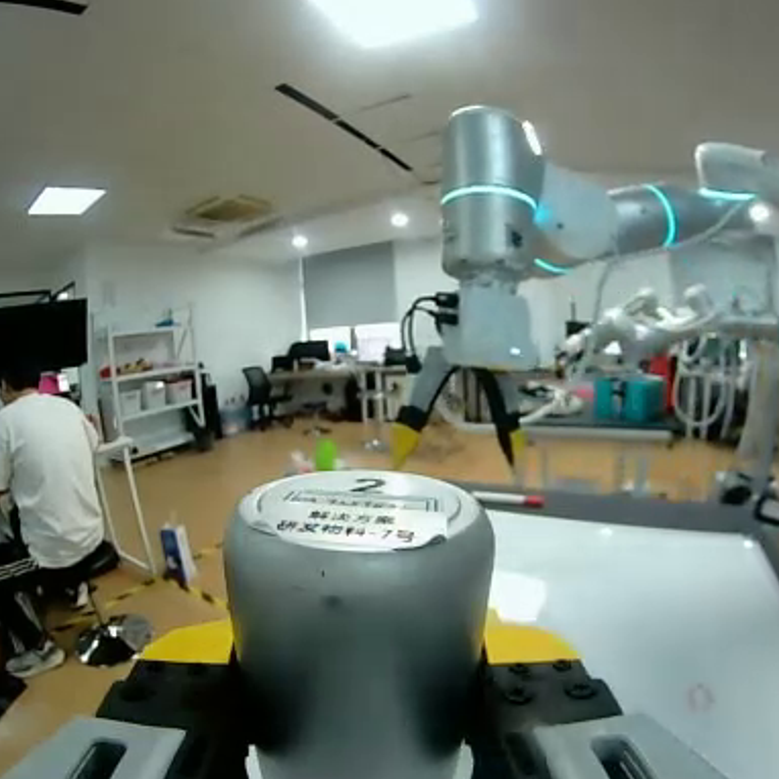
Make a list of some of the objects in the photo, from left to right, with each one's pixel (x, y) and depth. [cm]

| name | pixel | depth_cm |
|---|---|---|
| black office chair | [109, 641] | 137.6 |
| black office chair | [264, 400] | 574.1 |
| black computer monitor | [302, 349] | 582.0 |
| white desk | [339, 372] | 541.5 |
| teal box | [604, 396] | 150.3 |
| teal box | [645, 396] | 137.8 |

